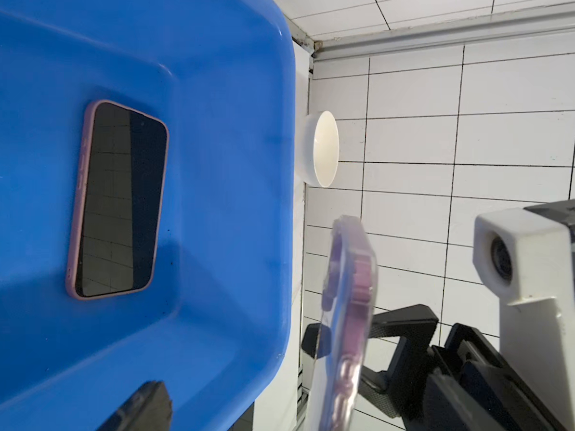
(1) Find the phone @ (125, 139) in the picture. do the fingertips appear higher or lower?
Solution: Lower.
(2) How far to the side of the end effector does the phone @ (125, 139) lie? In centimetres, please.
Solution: Left 13.7 centimetres.
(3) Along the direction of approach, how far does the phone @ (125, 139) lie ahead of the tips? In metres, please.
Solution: ~0.212 metres.
